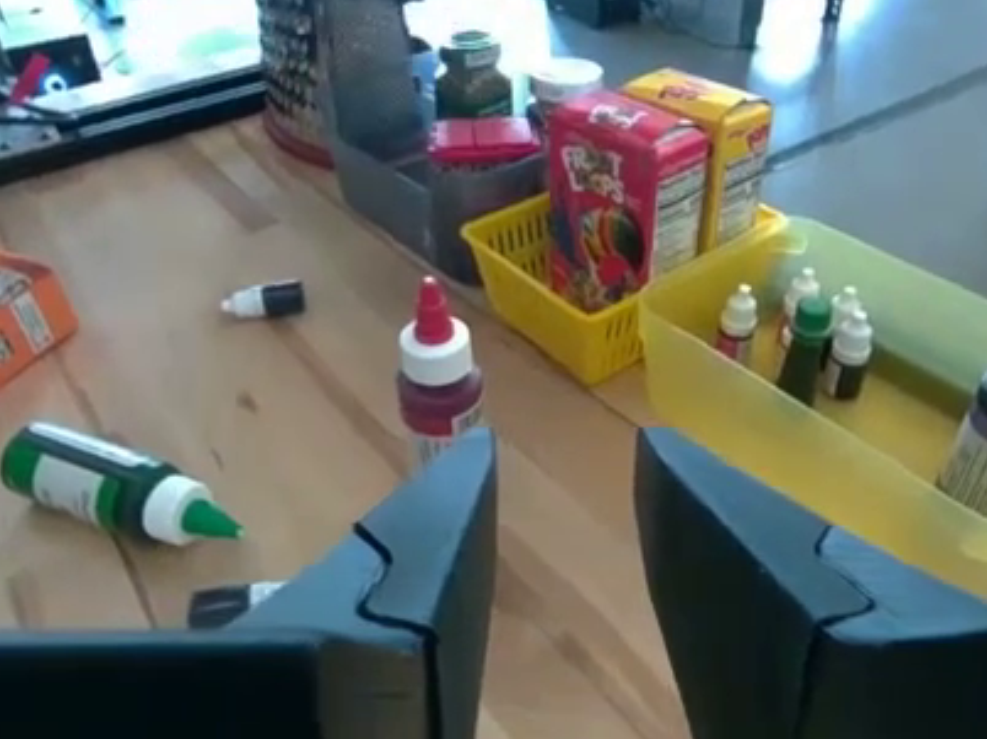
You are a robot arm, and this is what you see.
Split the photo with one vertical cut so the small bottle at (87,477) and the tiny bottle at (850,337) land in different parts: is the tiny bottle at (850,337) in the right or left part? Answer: right
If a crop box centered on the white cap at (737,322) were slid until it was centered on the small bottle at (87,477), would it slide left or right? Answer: left
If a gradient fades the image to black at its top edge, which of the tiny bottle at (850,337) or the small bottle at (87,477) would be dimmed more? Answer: the tiny bottle
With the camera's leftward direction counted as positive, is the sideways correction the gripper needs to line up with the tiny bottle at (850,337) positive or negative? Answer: negative
